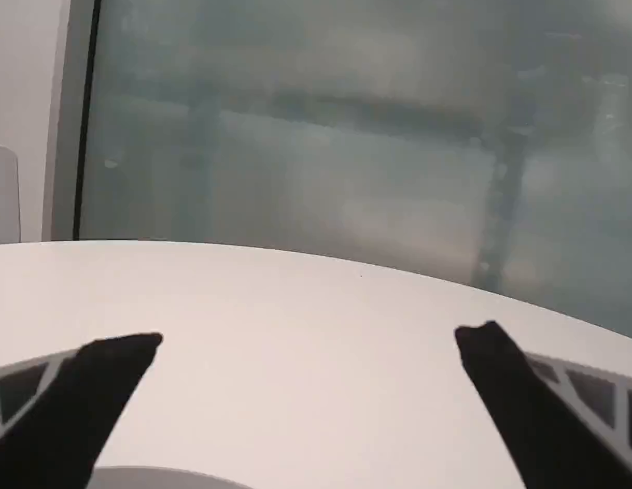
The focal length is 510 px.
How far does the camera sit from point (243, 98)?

36.1 in.

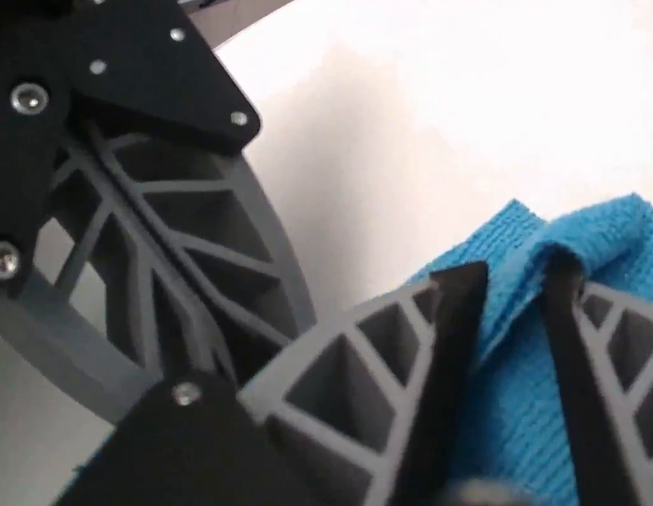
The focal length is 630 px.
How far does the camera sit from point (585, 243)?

4.4 in.

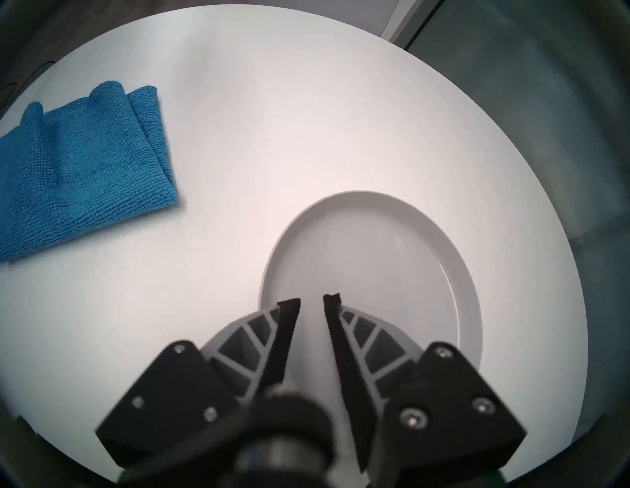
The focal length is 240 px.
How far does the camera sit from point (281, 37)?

10.6 in.

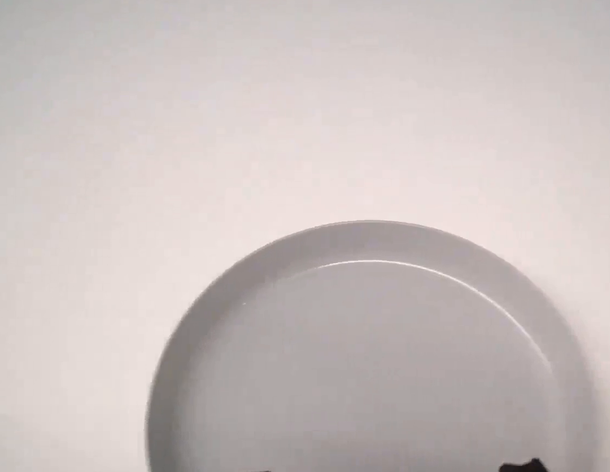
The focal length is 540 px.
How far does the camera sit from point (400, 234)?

10.3 in.

